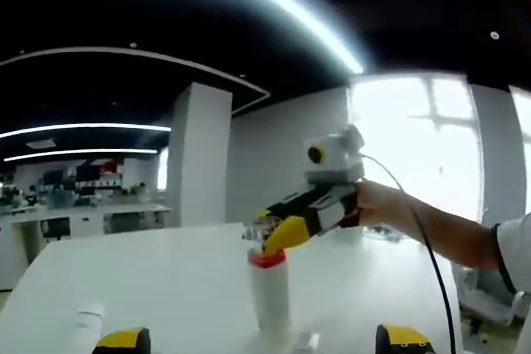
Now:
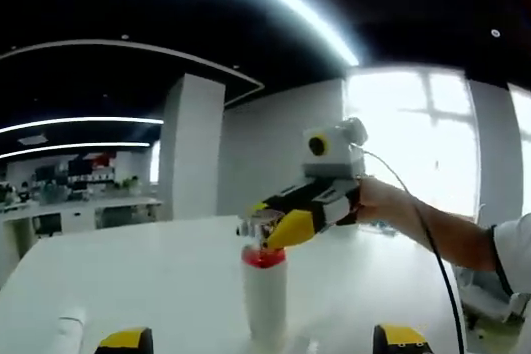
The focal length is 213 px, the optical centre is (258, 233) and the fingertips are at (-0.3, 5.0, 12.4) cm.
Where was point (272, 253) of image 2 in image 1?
[272, 255]
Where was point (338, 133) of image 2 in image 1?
[334, 141]
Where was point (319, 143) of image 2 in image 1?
[316, 152]
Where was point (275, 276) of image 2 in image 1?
[277, 275]
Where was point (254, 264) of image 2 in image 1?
[258, 265]
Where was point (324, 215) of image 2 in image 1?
[319, 220]
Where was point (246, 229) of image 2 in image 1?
[250, 234]
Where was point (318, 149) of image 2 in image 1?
[316, 157]
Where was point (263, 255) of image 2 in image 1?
[265, 256]
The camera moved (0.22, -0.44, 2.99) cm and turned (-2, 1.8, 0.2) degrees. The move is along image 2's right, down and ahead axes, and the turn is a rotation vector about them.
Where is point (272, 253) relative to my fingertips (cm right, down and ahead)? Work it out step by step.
Match in image 1: (272, 255)
Lens distortion: small
Corrected for the turn = (272, 255) rotated by (2, -1.8, -0.2) degrees = (265, 247)
Parallax in x = 265 - 272 = -7 px, too small to triangulate
Estimated depth: about 21.5 cm
Right of the camera = (x - centre x) * depth / focal length = (272 - 258) * 21.5 / 213 = 1.4 cm
Down from the camera = (y - centre y) * depth / focal length = (253 - 233) * 21.5 / 213 = 2.0 cm
Offset = (right, down, depth) - fingertips = (1.4, 2.0, 21.5) - (-0.3, 5.0, 12.4) = (1.7, -3.0, 9.1) cm
Between the fingers? no
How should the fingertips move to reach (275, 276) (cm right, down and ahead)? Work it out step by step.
Match in image 1: (277, 275)
Lens distortion: small
Corrected for the turn = (277, 275) rotated by (2, -1.8, -0.2) degrees = (270, 267)
Parallax in y = 267 - 276 = -9 px, too small to triangulate
Estimated depth: about 21.8 cm
Right of the camera = (x - centre x) * depth / focal length = (275 - 258) * 21.8 / 213 = 1.7 cm
Down from the camera = (y - centre y) * depth / focal length = (276 - 233) * 21.8 / 213 = 4.4 cm
Offset = (right, down, depth) - fingertips = (1.7, 4.4, 21.8) - (-0.3, 5.0, 12.4) = (2.0, -0.6, 9.4) cm
Between the fingers? no
